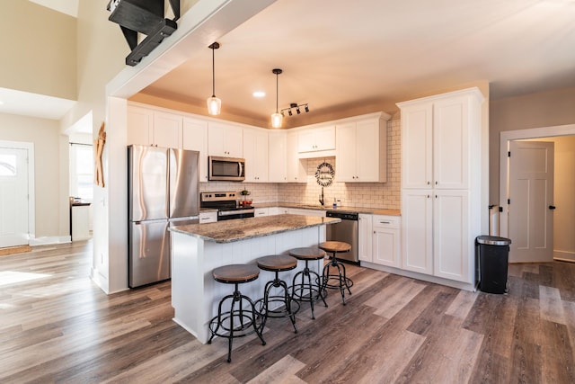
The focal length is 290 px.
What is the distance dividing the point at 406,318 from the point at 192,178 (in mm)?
3090

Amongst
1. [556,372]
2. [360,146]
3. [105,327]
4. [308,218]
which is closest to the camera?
[556,372]

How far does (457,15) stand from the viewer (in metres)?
2.29

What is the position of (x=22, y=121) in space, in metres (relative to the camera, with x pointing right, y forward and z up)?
(-5.19, 5.57, 1.37)

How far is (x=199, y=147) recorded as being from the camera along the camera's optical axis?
4664 mm

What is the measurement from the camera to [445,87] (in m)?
4.01

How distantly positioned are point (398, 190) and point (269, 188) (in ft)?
8.90

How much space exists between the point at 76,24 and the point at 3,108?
211 centimetres

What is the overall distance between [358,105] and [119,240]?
415cm

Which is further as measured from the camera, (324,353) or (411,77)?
(411,77)

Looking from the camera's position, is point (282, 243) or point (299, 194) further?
point (299, 194)

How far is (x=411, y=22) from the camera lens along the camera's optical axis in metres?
2.40

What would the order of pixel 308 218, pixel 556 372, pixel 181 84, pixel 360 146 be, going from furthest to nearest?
pixel 360 146 → pixel 181 84 → pixel 308 218 → pixel 556 372

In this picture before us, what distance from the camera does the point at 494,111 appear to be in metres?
4.55

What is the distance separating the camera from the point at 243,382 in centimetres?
183

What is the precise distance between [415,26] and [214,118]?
3.44 metres

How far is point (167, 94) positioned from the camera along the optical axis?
4.45m

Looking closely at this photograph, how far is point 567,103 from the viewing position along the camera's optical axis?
3.98m

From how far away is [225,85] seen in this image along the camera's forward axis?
157 inches

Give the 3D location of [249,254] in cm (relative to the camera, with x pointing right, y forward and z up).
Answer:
(-36, 270, -60)

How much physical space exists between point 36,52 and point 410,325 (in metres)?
6.09

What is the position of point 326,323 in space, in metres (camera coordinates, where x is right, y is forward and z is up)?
(0.36, 2.62, -1.21)

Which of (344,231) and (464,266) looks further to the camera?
(344,231)
